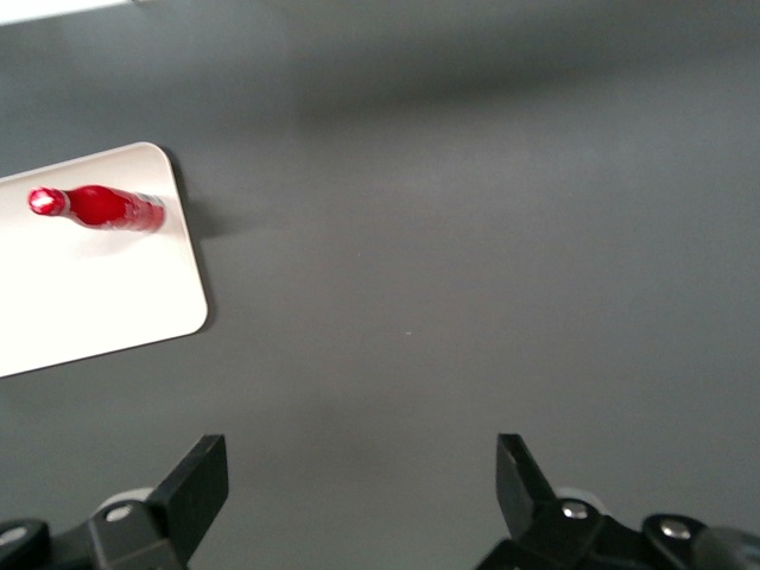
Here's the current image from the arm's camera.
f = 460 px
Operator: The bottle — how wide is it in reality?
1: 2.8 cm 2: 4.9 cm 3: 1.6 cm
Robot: 2
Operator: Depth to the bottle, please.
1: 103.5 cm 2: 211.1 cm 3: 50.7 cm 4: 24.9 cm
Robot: 3
